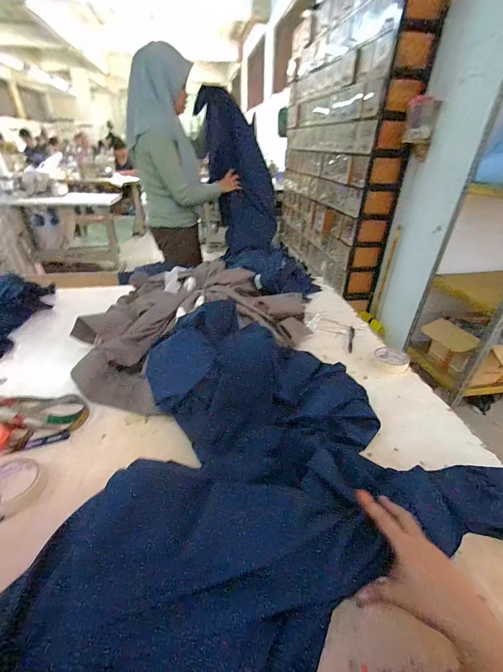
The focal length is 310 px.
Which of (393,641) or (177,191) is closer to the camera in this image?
(393,641)

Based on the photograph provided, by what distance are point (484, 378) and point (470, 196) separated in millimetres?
886

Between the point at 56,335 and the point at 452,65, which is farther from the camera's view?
the point at 452,65

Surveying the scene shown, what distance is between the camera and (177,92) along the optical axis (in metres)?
1.46

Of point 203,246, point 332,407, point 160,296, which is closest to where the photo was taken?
point 332,407

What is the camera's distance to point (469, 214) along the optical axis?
1.57 metres

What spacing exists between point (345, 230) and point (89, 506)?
237.1cm

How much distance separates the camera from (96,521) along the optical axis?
0.35 meters

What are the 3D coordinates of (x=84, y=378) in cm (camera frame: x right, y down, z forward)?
(-36.5, 10.2, 68.4)

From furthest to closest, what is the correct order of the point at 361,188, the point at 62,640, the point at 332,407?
the point at 361,188, the point at 332,407, the point at 62,640

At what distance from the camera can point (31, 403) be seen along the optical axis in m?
0.62

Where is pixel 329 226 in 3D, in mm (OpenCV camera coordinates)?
(620, -825, 2548)

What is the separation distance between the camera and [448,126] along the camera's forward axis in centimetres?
171.2

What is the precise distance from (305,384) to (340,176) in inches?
85.59

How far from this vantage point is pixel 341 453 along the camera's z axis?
501 mm

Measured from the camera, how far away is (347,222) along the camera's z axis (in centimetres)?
232.6

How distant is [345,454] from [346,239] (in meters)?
2.11

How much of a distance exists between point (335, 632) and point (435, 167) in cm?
214.8

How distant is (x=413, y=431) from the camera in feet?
1.88

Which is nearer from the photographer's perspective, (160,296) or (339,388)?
(339,388)

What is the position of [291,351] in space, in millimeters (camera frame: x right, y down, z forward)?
(91, 43, 693)

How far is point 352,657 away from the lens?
0.29 meters

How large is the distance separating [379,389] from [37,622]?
66.5 cm
